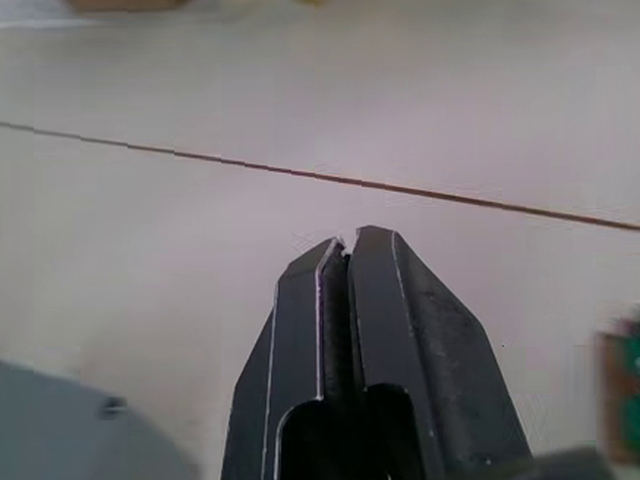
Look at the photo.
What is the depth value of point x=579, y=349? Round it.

Approximately 20 cm.

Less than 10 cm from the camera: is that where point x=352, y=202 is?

No.

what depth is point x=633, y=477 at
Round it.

Approximately 17 cm.

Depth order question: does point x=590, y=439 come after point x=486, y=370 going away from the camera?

Yes.

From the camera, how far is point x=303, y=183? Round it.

Approximately 28 cm.

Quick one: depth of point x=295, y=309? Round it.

Approximately 8 cm.

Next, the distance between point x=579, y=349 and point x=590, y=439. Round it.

Approximately 3 cm.

